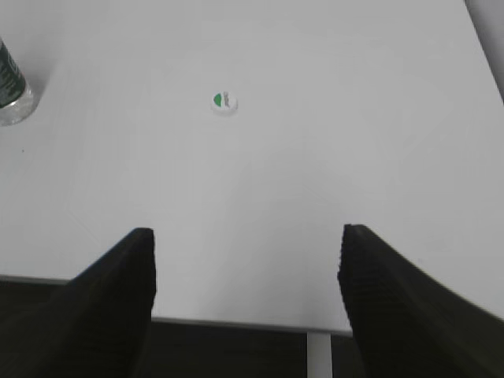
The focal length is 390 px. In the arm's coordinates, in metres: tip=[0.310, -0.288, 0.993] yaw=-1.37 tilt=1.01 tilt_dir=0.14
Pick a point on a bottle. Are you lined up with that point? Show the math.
Bottle: pixel (18, 104)
Spot straight below the gripper: (220, 361)
Error right in the image ≈ -0.222 m
Error up in the image ≈ 0.249 m
Image right, in the arm's axes = (cos(yaw), sin(yaw)) = (cos(-1.37), sin(-1.37)) = (0.199, -0.980)
Image up, in the arm's axes = (-sin(yaw), cos(yaw)) = (0.980, 0.199)
Move = error right × image right + error up × image up = -0.222 × (0.199, -0.980) + 0.249 × (0.980, 0.199) = (0.200, 0.267) m
Goal = tip + move = (0.310, -0.288) + (0.200, 0.267) = (0.510, -0.021) m
Length of the move = √(0.200² + 0.267²) = 0.334 m
Lined up (within 0.02 m)? 0.334 ≥ 0.02, so no
